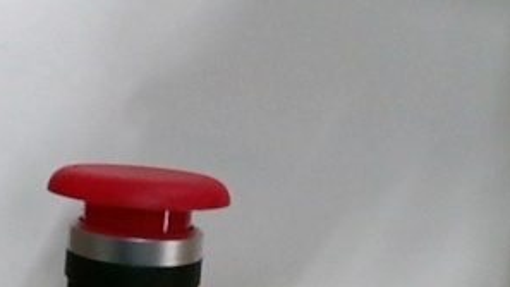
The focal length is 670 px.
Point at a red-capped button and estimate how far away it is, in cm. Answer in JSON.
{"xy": [131, 200], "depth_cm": 12.9}
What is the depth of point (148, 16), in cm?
18.9
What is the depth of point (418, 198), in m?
0.208
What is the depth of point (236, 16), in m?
0.193
